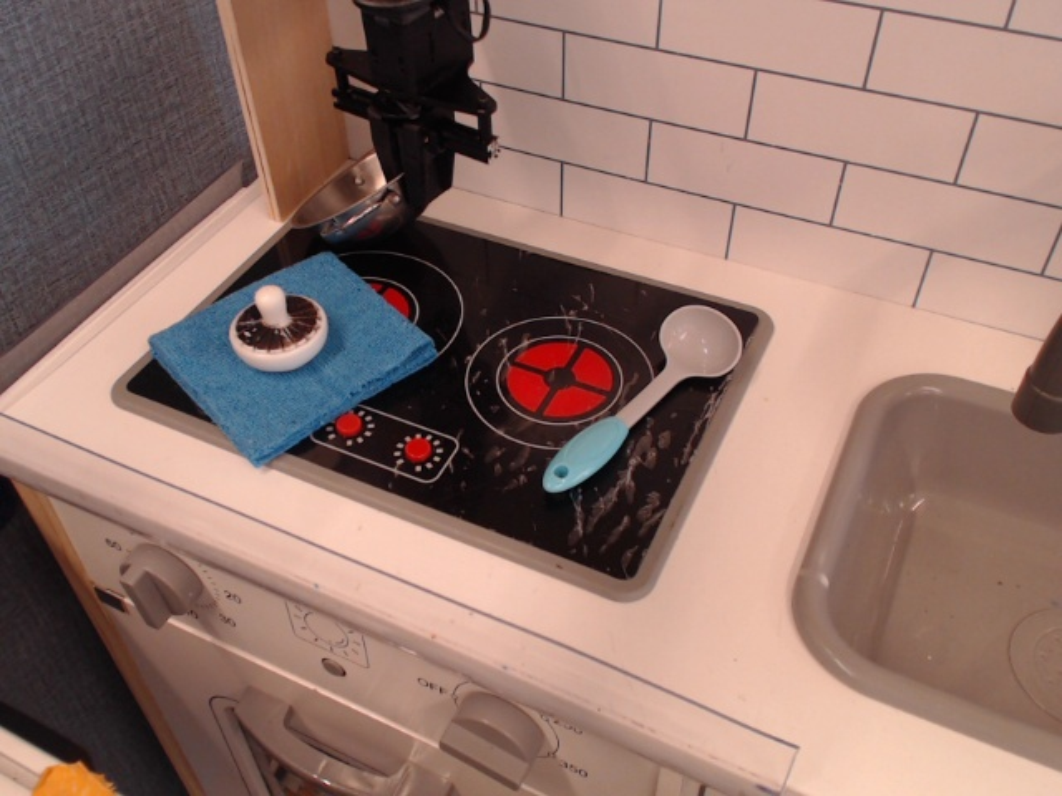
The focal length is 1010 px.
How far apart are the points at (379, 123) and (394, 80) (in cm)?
2.8
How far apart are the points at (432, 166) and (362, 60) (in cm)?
6.4
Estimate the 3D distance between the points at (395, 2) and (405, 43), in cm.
2.0
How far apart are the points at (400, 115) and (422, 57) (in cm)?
3.8
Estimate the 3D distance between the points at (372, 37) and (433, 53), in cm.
2.9
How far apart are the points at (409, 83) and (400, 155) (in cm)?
5.1
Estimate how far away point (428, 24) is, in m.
0.46
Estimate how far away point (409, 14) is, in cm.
44.5
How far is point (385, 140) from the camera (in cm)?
50.2
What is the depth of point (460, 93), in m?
0.47
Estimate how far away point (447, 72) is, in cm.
48.7
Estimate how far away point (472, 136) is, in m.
0.48
